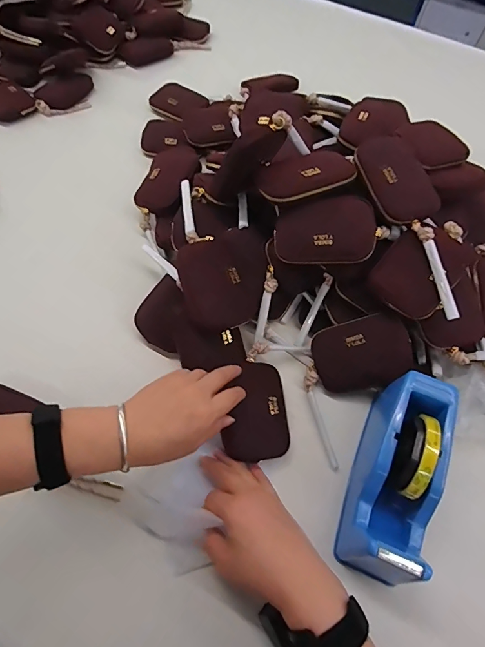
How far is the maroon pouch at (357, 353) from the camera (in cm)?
48.4
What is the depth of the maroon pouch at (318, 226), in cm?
46.4
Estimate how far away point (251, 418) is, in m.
0.449
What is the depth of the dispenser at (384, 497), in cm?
40.7
